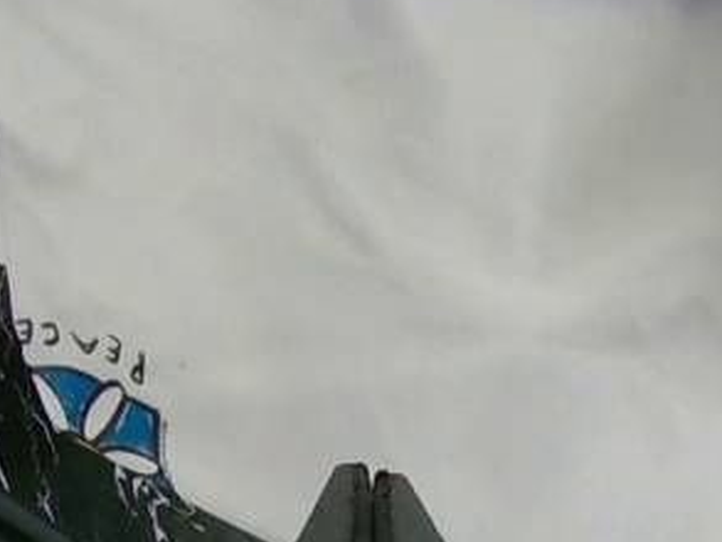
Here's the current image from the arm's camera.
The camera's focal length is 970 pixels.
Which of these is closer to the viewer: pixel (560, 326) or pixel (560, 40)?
pixel (560, 40)

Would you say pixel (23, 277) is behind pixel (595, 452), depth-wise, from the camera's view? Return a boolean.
true

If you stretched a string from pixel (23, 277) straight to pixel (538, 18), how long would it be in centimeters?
19.0 centimetres

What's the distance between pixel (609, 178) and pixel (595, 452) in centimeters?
6.2 centimetres

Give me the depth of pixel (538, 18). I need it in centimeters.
16.8 centimetres

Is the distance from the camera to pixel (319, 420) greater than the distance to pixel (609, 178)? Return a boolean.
true

